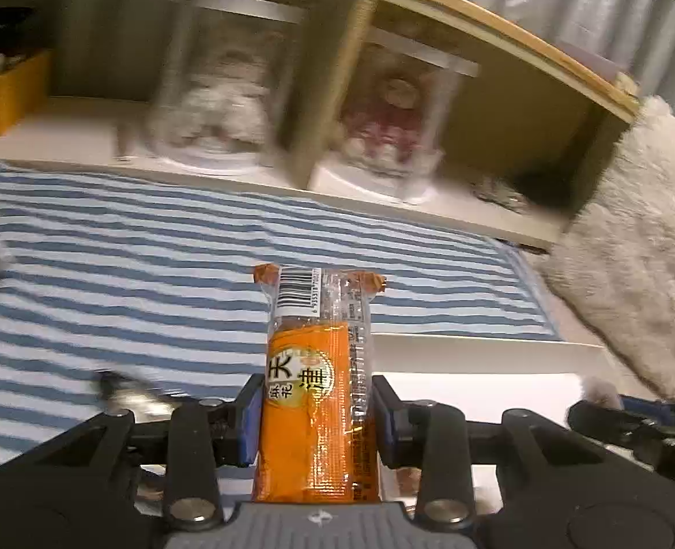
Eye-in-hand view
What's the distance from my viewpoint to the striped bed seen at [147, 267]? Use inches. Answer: roughly 14.0 inches
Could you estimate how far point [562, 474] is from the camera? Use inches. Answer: roughly 2.5 inches
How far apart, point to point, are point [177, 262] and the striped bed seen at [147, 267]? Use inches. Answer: roughly 1.1 inches
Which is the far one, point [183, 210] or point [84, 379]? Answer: point [183, 210]
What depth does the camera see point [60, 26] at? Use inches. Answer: roughly 20.8 inches
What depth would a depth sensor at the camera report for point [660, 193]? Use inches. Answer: roughly 19.1 inches
